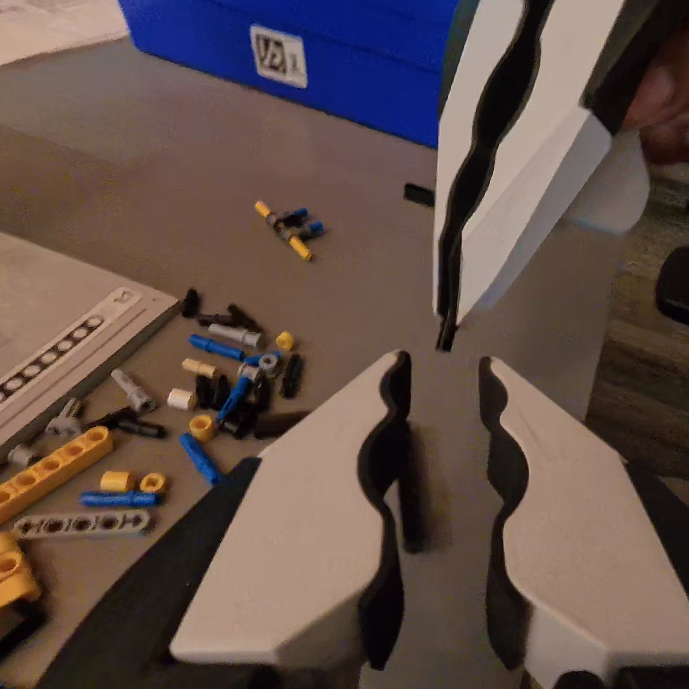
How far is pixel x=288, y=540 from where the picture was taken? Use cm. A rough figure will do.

About 8 cm

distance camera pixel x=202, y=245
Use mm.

About 303 mm

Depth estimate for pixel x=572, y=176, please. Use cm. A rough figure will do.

About 13 cm

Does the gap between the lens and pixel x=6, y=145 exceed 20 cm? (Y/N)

Y

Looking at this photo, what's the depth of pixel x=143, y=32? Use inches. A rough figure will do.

About 18 in

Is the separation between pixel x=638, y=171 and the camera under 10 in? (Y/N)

Y

